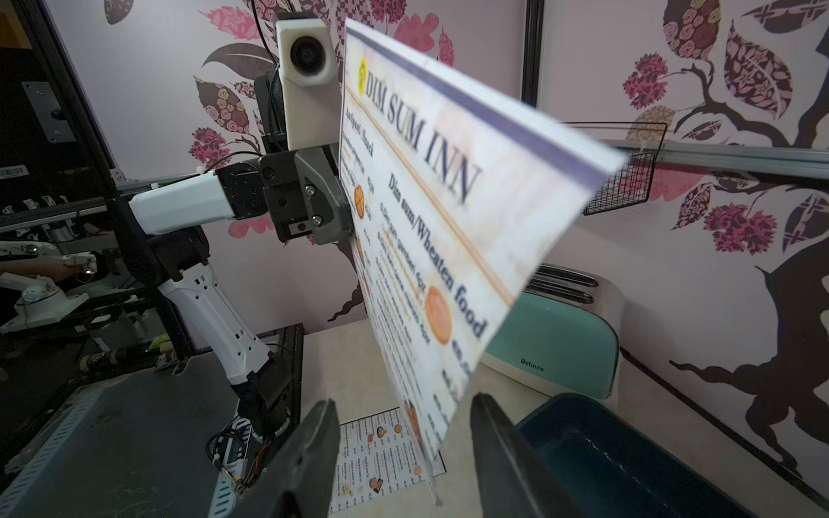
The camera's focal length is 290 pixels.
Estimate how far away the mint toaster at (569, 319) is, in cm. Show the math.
Actual size ~ 24.1 cm
Endpoints: (538, 391), (590, 274)
Size in pixels = sqrt((590 - 538)**2 + (391 - 274)**2) = 128 px
Depth = focal length * actual size / size in pixels = 290 * 24.1 / 128 = 54.6 cm
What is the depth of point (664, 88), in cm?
52.5
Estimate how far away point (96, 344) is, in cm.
81.9
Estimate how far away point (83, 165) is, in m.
0.665
